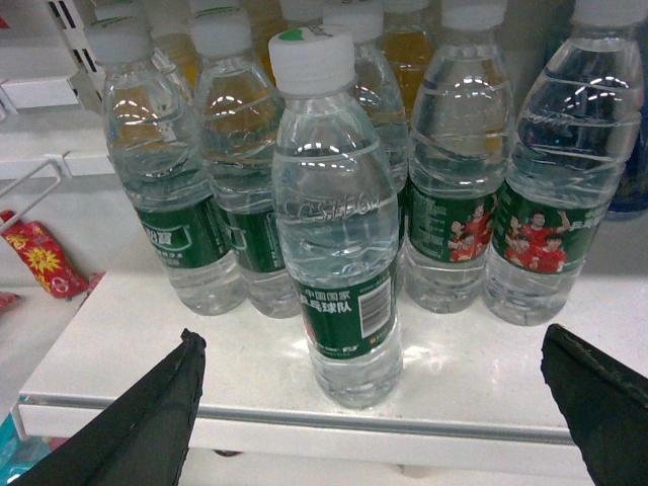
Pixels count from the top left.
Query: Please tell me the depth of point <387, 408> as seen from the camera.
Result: About 27.6 cm
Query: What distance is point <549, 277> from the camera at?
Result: About 27.1 cm
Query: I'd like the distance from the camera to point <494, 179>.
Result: About 24.5 cm
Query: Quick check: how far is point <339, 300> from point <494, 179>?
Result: About 12.7 cm
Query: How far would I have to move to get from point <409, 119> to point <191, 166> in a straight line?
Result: About 14.3 cm
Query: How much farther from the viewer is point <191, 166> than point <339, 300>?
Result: About 6.7 cm
